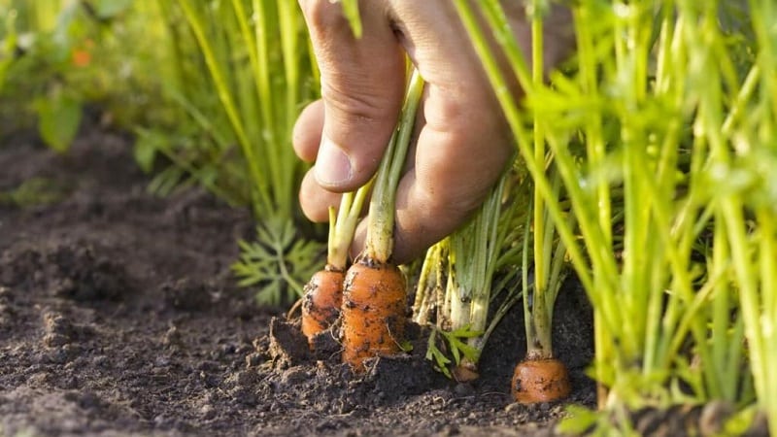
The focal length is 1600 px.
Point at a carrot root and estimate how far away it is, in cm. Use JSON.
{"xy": [372, 312], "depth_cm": 45.8}
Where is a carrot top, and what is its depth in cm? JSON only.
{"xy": [391, 177], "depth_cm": 46.0}
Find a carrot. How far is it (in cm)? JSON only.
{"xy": [373, 263], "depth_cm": 46.1}
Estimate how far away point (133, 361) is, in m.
0.491
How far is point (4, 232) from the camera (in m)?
0.643
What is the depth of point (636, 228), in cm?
37.6
